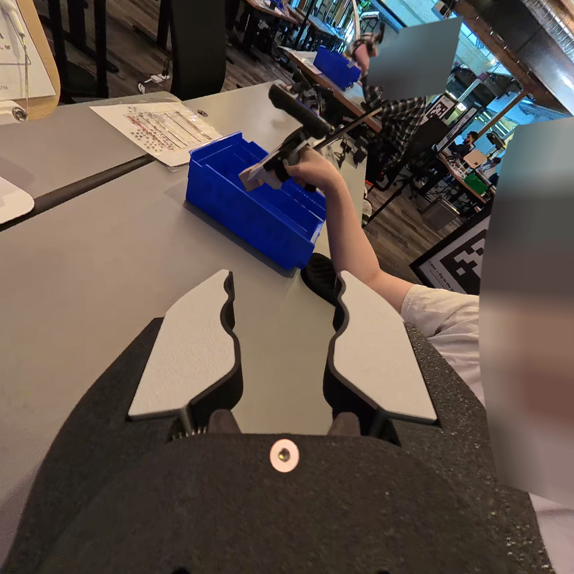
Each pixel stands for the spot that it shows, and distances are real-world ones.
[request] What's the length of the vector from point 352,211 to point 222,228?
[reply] 27 centimeters.
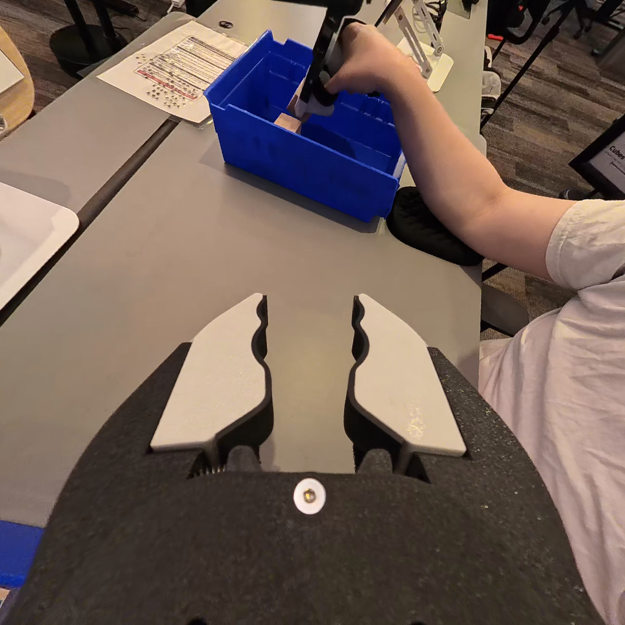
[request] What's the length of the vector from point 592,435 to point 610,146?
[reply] 65 centimeters.
